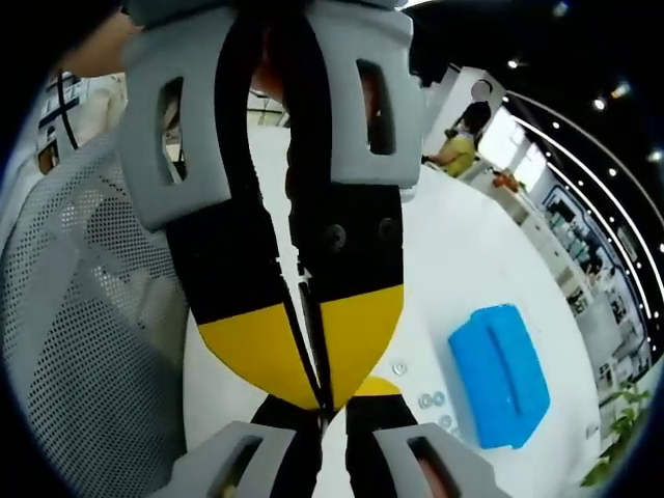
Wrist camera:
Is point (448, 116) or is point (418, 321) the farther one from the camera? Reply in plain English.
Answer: Of point (448, 116) and point (418, 321), the more distant from the viewpoint is point (448, 116).
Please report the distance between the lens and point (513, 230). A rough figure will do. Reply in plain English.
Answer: From where the picture was taken, point (513, 230) is about 67cm away.
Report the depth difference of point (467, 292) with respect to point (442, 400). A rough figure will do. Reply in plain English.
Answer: The camera's distance to point (467, 292) is greater than its distance to point (442, 400) by 12cm.
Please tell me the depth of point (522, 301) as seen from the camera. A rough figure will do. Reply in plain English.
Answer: Point (522, 301) has a depth from the camera of 34cm.
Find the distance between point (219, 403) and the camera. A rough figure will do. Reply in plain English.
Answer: In camera coordinates, point (219, 403) has a depth of 12cm.
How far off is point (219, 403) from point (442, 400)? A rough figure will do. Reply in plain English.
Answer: As the crow flies, point (442, 400) to point (219, 403) is 20cm.
